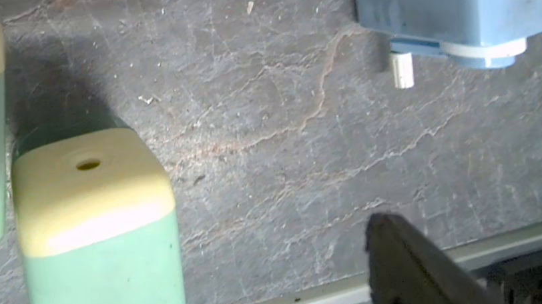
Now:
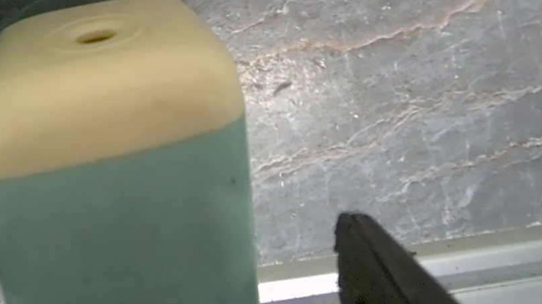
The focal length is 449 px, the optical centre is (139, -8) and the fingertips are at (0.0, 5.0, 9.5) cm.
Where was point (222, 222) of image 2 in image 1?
[166, 272]
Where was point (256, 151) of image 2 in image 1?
[183, 228]
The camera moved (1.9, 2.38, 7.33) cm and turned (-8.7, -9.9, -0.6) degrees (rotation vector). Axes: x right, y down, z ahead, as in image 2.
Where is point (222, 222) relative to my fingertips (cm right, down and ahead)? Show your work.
Same point in image 1: (166, 272)
Lens distortion: small, but non-square pixels can throw off triangulation
Depth ≈ 8.5 cm
Right of the camera ≈ 1.6 cm
Down from the camera ≈ 4.1 cm
From the fingertips = (right, down, depth) - fingertips = (1.6, 4.1, 8.5) - (0.0, 5.0, 9.5) = (1.6, -0.9, -1.0) cm
Between the fingers? maybe
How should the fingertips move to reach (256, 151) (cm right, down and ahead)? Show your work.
Same point in image 1: (183, 228)
Lens distortion: small
With the camera's turn undone = (183, 228) rotated by (8.7, 9.9, 0.6) degrees = (256, 153)
Parallax in y = 153 - 151 = 2 px, too small to triangulate
Depth ≈ 17.3 cm
Right of the camera ≈ 4.5 cm
Down from the camera ≈ 5.7 cm
From the fingertips = (right, down, depth) - fingertips = (4.5, 5.7, 17.3) - (0.0, 5.0, 9.5) = (4.5, 0.7, 7.8) cm
Between the fingers? no
